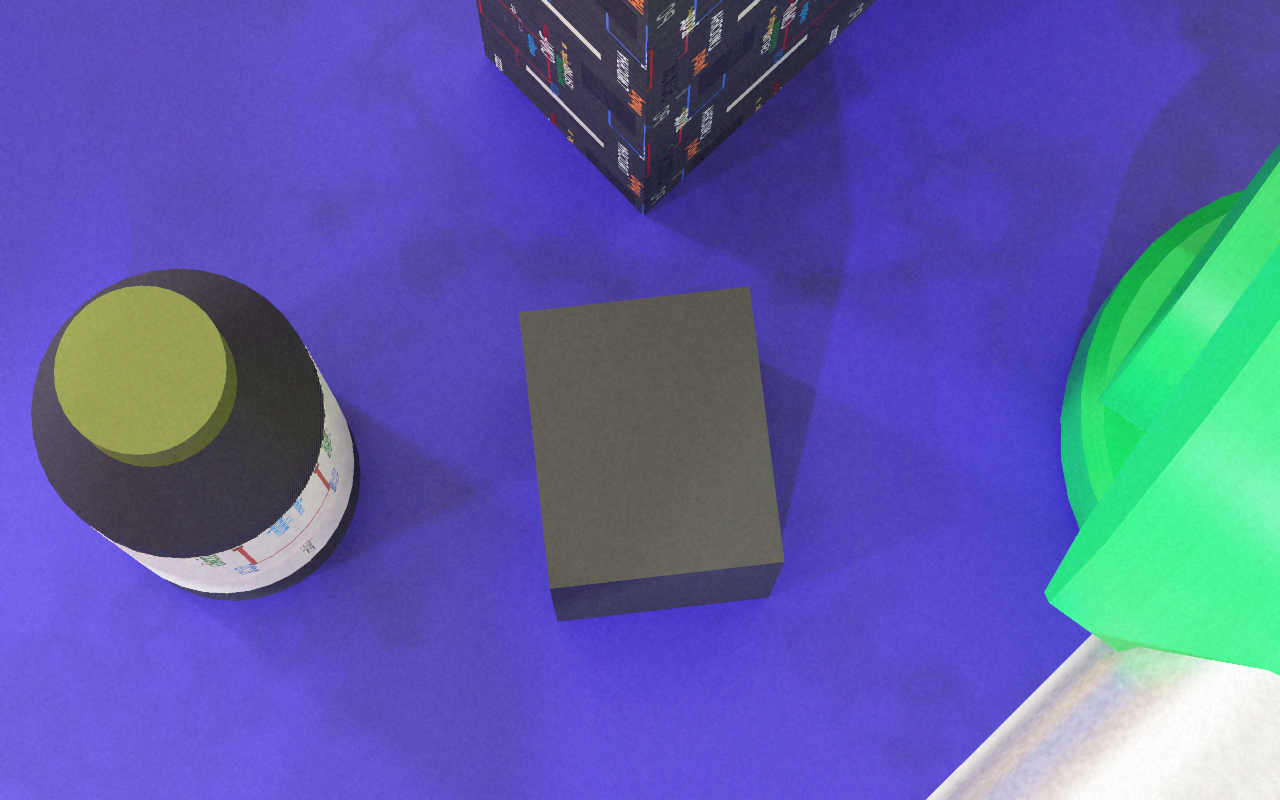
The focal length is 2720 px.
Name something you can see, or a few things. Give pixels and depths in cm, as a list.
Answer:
- bottle (196, 434): 47.2 cm

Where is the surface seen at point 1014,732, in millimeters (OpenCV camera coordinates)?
(36, 32, 265)

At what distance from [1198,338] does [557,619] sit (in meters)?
0.166

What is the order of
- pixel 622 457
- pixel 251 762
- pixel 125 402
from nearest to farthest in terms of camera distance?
pixel 125 402 < pixel 622 457 < pixel 251 762

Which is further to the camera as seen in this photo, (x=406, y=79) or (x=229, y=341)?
(x=406, y=79)

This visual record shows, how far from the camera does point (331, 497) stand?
551mm

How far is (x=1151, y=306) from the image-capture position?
562 millimetres

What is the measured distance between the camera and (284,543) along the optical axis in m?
0.539

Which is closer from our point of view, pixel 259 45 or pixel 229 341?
pixel 229 341

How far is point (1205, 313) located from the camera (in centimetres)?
47.3

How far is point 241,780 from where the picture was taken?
1.897ft

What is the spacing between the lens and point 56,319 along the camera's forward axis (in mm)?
597

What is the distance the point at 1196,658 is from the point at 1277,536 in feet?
0.064

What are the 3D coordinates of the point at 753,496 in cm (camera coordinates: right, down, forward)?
(2.2, 1.9, 52.9)

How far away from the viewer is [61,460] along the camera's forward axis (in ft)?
1.638

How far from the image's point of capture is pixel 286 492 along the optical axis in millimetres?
506

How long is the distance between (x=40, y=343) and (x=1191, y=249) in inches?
9.78

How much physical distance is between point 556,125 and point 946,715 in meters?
0.155
